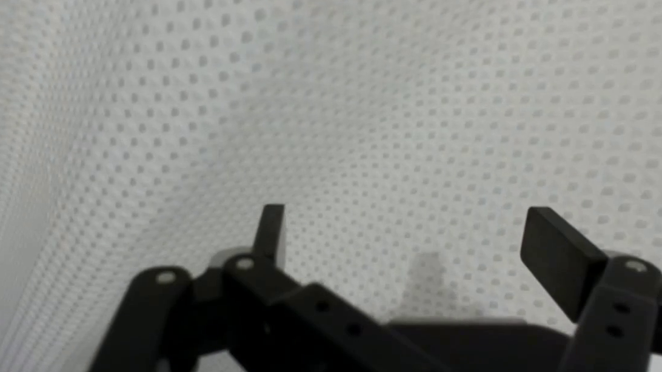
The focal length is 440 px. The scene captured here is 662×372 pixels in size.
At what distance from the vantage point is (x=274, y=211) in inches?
5.87

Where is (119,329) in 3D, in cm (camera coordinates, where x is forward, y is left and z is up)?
(9.0, 4.3, -2.9)

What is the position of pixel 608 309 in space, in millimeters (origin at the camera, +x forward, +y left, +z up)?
(93, -57, -25)

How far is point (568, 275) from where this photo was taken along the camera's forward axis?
13.4cm

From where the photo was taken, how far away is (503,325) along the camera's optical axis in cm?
9.6

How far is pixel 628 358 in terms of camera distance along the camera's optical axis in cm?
7.8

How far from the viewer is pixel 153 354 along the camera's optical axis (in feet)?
0.276

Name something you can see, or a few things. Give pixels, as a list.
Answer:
- shower curtain (421, 96)

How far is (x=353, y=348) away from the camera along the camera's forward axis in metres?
0.081

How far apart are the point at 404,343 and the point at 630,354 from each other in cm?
4.0

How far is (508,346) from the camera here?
0.299 ft

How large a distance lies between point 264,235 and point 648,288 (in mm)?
100

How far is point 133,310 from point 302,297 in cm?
3.7

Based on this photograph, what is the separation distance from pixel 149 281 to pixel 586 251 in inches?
4.65

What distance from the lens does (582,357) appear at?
7.7cm
